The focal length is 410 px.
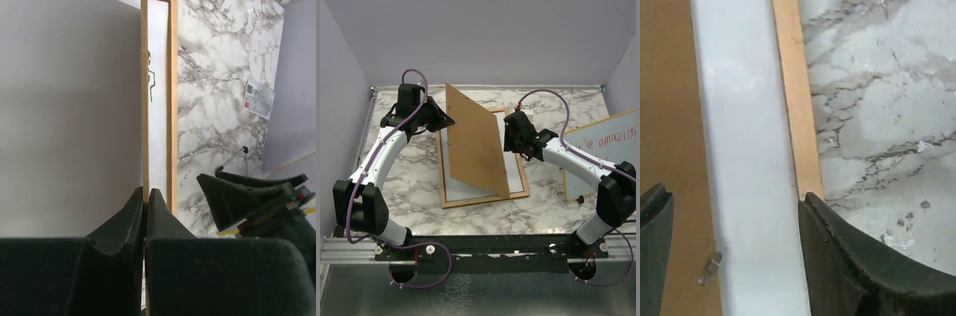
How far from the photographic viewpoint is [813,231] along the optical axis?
0.110 m

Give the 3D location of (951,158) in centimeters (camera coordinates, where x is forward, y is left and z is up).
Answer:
(26.5, -9.5, 0.0)

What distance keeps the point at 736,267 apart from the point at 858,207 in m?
0.090

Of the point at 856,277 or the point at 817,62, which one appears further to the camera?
the point at 817,62

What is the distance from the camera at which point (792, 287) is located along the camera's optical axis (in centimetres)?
27.1

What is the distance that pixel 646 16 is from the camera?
9.25 inches

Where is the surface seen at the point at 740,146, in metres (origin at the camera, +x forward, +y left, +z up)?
(0.258, 0.037, 0.007)

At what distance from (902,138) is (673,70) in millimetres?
149

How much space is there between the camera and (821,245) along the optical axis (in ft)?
0.324

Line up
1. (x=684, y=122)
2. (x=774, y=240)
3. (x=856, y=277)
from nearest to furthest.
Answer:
(x=856, y=277)
(x=684, y=122)
(x=774, y=240)

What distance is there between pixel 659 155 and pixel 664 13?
87 millimetres

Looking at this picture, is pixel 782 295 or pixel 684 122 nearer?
pixel 684 122

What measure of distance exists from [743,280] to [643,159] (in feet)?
0.341

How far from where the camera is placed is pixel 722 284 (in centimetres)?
27.0

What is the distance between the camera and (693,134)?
24.8cm

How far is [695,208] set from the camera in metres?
0.251

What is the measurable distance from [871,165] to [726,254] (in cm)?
11.1

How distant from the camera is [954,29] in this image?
0.835ft

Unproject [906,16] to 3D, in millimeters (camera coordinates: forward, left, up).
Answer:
(252, -66, 86)

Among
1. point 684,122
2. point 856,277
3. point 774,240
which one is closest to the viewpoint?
point 856,277

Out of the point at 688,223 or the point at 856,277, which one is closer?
the point at 856,277

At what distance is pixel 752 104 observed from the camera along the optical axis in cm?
25.4

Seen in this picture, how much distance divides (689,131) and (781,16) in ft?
0.292
